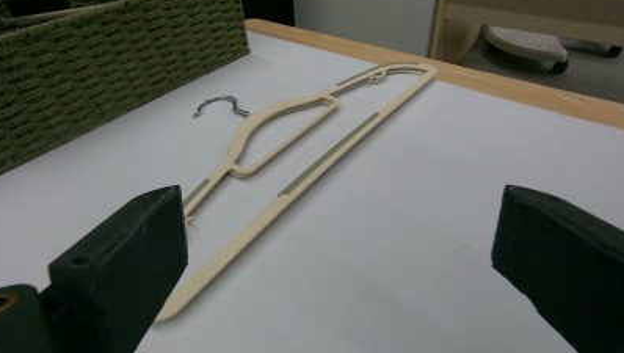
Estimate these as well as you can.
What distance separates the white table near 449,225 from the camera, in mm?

265 mm

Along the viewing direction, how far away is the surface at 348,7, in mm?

1569 mm

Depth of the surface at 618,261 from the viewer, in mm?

62 mm

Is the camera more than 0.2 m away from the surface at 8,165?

Yes

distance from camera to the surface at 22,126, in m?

0.352 m

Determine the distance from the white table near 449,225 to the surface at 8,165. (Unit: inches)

17.4 in

